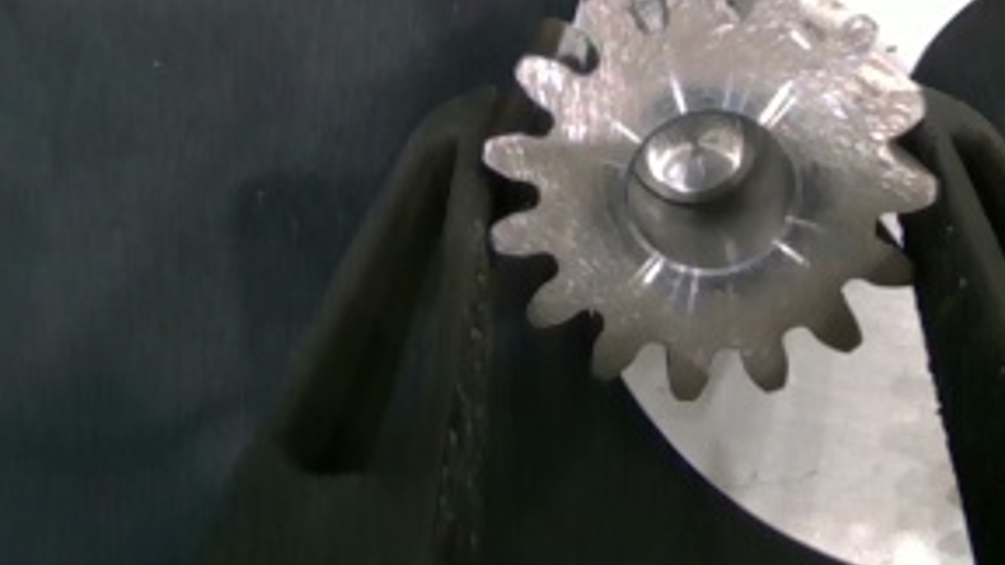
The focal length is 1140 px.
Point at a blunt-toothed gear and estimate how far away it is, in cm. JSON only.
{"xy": [717, 169], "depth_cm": 10.6}
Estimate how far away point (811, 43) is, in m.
0.102
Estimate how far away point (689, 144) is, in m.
0.105
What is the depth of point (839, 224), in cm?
10.3
